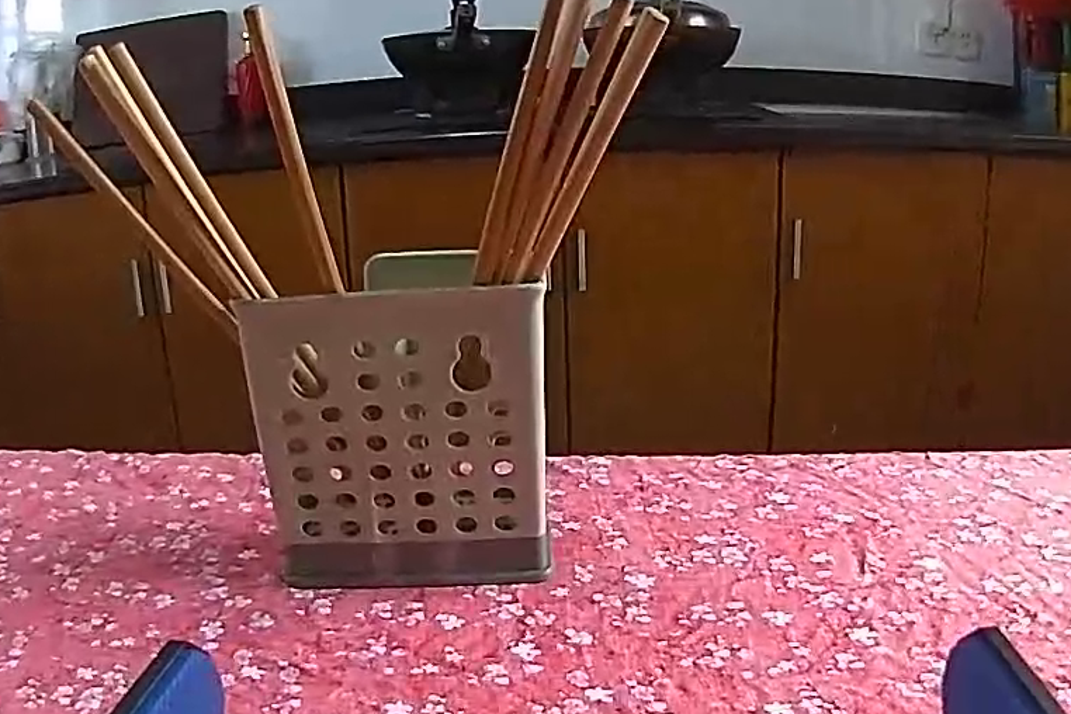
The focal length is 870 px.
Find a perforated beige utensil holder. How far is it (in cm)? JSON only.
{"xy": [394, 404], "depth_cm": 36.2}
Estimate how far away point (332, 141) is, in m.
1.40
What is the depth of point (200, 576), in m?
0.40
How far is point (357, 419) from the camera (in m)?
0.36
